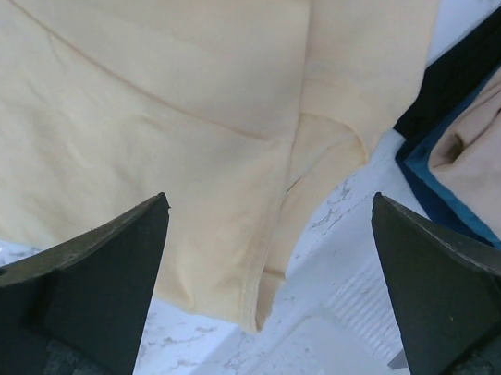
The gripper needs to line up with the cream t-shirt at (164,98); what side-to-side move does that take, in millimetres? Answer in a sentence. The arm's lateral step to align the jaws with the cream t-shirt at (164,98) is 64mm to the left.
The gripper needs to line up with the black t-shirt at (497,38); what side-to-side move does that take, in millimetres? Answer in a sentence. The arm's lateral step to align the jaws with the black t-shirt at (497,38) is 182mm to the right.
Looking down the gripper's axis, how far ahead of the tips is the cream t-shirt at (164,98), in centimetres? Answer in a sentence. Looking down the gripper's axis, the fingertips are behind the cream t-shirt at (164,98) by 8.9cm.
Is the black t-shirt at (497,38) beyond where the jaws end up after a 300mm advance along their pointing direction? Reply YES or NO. NO
